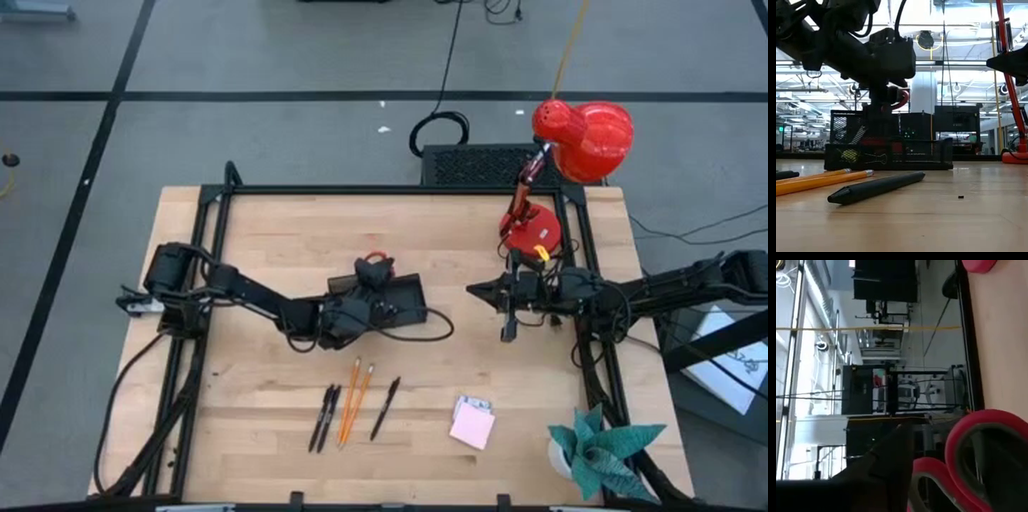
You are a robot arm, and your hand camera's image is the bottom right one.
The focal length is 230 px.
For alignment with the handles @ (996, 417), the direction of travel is right.
